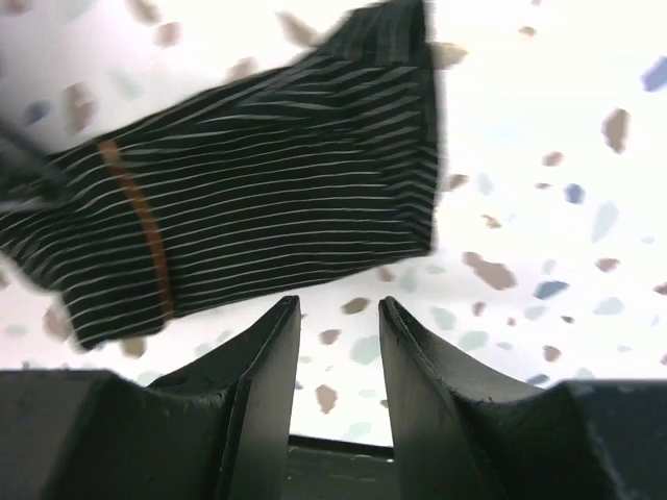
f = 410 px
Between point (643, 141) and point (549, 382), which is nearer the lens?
point (643, 141)
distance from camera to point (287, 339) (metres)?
0.112 meters
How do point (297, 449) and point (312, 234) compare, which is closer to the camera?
point (312, 234)
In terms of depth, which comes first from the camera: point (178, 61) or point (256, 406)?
point (256, 406)
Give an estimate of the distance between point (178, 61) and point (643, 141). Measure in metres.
0.203 meters
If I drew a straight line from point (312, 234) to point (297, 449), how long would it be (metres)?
0.141 meters
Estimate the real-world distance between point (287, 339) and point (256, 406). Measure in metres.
0.037 meters
